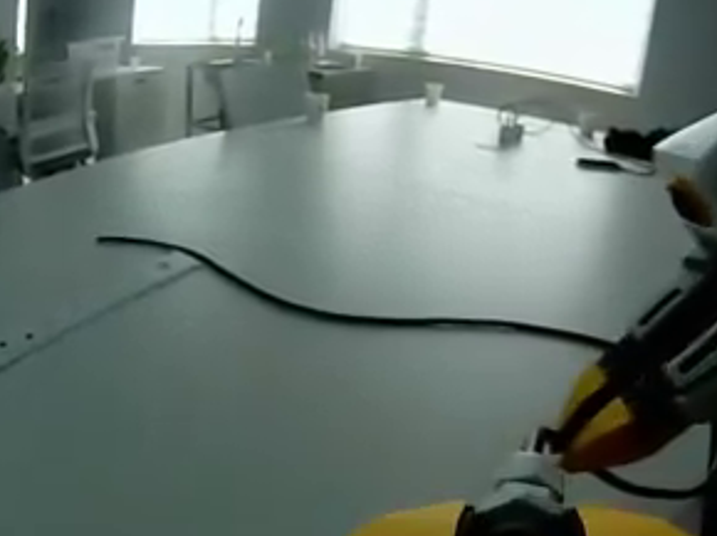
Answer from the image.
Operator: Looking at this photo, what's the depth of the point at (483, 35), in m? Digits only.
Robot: 2.50
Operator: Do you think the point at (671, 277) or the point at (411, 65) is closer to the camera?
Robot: point at (671, 277)
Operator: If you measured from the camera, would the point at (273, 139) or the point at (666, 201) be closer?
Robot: point at (666, 201)
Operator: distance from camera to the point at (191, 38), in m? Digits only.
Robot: 3.96
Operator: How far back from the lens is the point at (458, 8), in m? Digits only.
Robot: 2.54
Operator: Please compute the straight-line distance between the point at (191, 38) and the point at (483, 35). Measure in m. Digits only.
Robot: 2.63
